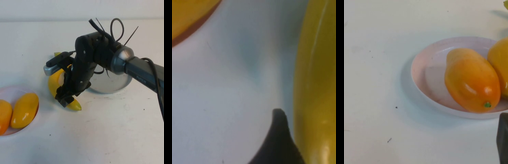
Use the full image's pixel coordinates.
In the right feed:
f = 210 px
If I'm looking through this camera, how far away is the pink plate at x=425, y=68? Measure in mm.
338 millimetres

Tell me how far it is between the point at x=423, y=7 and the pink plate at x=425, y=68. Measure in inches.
10.3 inches

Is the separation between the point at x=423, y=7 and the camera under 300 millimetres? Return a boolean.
false

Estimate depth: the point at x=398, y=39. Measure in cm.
42.0 centimetres

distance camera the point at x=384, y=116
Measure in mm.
271 millimetres

